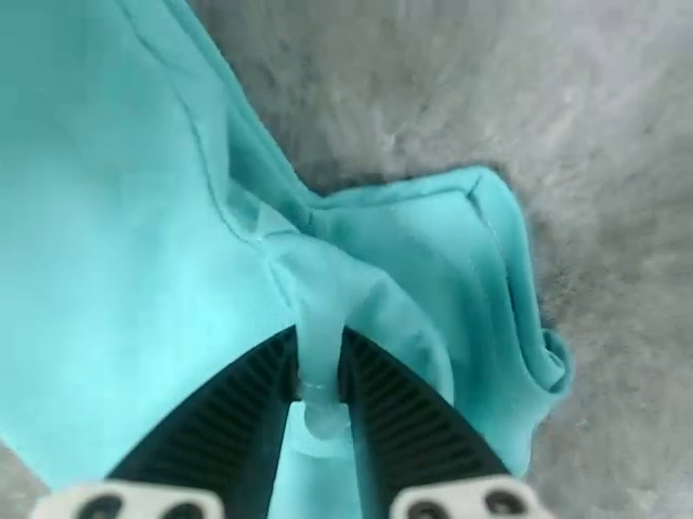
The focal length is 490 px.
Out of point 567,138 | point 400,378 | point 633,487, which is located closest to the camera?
point 400,378

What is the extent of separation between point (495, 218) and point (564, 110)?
1.27 inches

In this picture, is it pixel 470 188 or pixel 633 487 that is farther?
pixel 633 487

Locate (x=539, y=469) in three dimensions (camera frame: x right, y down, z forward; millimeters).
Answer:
(70, 81, 188)

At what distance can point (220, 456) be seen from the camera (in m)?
0.085

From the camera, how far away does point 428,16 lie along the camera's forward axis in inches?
4.60

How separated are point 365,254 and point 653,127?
83 millimetres

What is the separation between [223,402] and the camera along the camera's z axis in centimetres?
9.7

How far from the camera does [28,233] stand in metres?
0.137

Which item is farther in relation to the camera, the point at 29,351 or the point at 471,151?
the point at 29,351

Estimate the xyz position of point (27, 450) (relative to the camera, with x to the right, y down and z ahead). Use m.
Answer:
(-0.113, 0.066, 0.167)

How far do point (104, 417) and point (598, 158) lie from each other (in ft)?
0.566

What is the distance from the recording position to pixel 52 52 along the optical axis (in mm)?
117

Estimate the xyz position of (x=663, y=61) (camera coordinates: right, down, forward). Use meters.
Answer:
(0.075, -0.049, 0.120)

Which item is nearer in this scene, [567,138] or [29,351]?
[567,138]

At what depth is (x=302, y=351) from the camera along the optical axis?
0.124 m

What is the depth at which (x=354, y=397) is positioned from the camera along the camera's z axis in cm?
10.6

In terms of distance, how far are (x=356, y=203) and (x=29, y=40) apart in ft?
0.287

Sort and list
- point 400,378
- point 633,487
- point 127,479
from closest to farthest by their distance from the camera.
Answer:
point 127,479, point 400,378, point 633,487

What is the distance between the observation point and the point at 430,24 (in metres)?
0.118

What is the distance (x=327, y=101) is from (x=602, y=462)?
166 mm

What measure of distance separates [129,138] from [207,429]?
7.8 cm

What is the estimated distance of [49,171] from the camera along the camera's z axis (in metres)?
0.130
